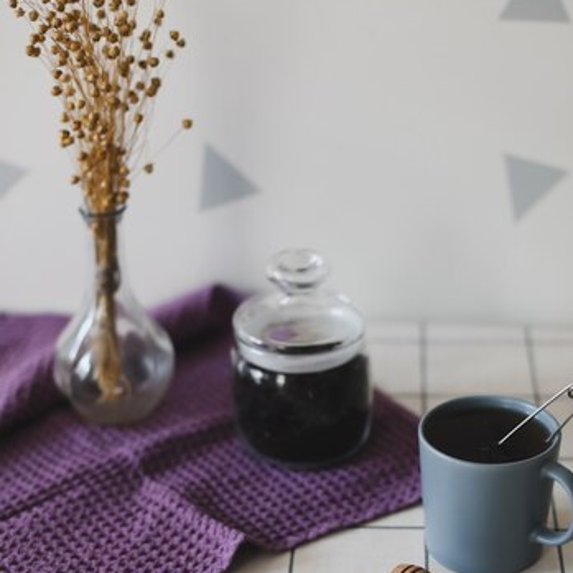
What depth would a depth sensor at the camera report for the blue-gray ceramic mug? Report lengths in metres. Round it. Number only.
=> 1.2
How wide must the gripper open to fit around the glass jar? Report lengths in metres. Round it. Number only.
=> 0.1
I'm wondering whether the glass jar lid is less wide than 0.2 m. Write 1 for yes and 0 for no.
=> 1
